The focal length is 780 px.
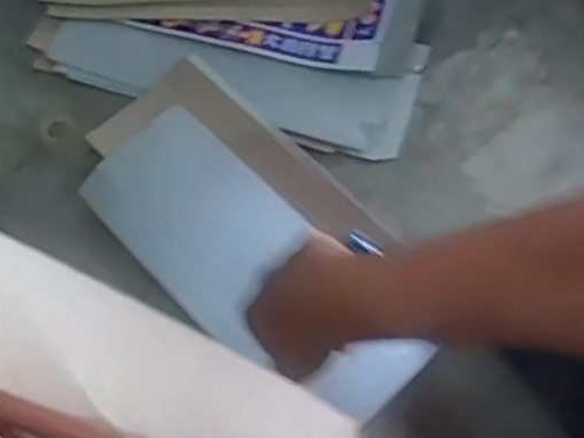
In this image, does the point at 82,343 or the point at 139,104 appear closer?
the point at 82,343

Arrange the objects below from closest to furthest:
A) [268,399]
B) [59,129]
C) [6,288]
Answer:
[6,288] < [268,399] < [59,129]

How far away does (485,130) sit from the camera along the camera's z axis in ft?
2.84

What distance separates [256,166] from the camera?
0.82 m

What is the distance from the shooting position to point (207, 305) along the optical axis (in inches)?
30.15

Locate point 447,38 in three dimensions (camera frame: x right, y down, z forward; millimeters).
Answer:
(174, -203, 895)

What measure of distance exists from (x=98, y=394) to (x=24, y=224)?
24.52 inches

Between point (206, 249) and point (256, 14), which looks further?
point (256, 14)

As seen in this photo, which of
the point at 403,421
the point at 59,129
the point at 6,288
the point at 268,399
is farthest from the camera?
the point at 59,129

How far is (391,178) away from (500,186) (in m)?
0.12

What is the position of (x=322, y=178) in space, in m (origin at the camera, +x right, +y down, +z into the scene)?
(0.031, -0.042, 0.813)

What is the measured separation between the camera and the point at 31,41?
89.7cm

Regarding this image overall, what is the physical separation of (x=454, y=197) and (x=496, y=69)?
0.16 metres

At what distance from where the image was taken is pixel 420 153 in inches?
33.42

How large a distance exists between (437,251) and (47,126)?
602 millimetres

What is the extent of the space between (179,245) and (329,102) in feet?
0.75

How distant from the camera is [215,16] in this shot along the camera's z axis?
2.937ft

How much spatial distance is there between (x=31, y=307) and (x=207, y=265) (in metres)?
0.58

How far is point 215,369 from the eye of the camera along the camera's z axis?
226mm

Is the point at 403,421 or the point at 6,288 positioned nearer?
the point at 6,288

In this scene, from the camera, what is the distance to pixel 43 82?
87.4 centimetres

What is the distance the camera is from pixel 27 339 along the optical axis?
19.2 centimetres

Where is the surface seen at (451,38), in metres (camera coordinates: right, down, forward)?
(0.178, -0.203, 0.896)
